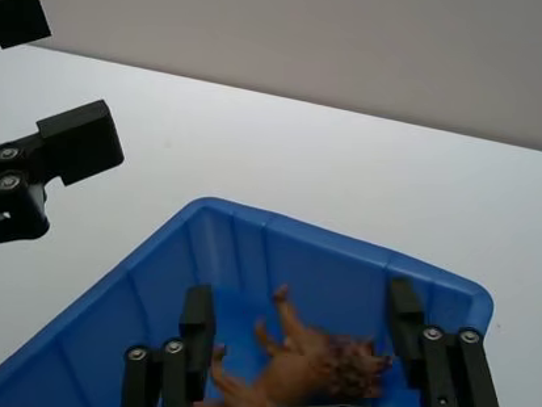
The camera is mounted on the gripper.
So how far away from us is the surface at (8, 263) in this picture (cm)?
Estimated at 40.0 cm.

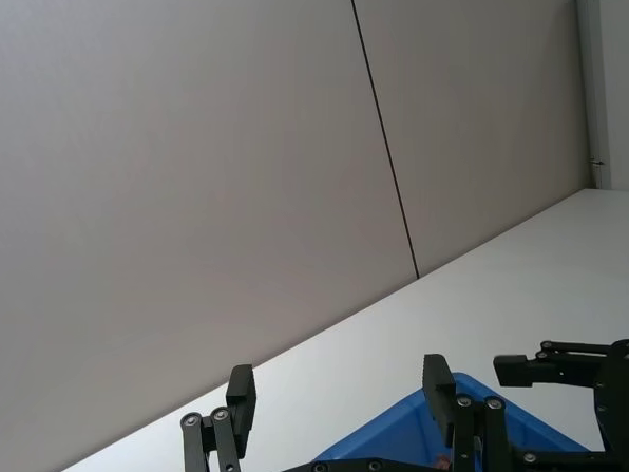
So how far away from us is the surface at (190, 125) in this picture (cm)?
Estimated at 47.2 cm.

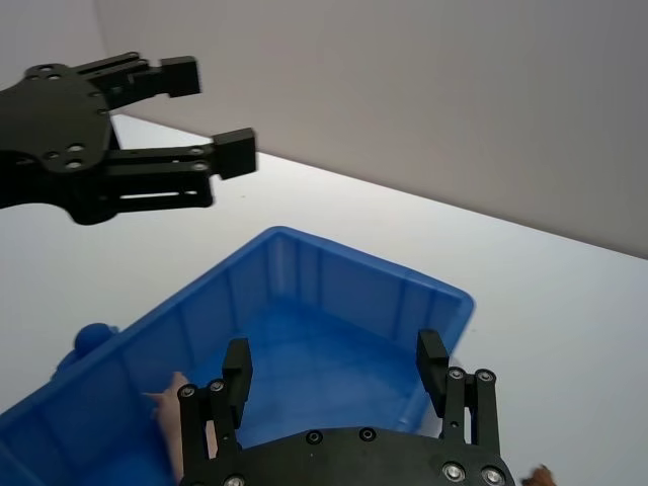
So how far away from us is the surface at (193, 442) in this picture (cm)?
Estimated at 12.8 cm.

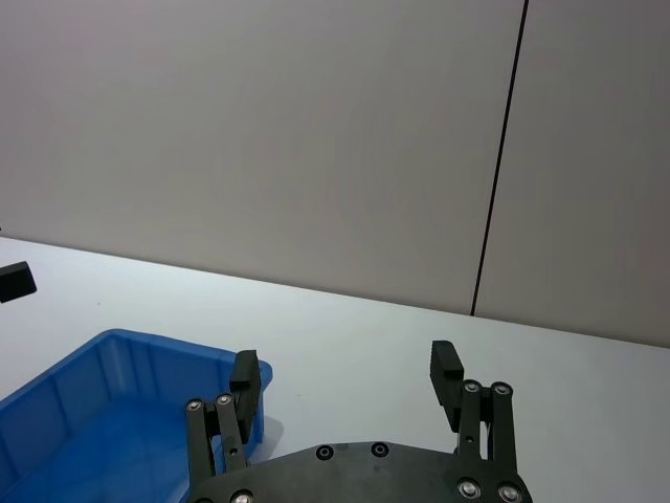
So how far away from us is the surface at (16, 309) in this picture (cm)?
Estimated at 55.2 cm.

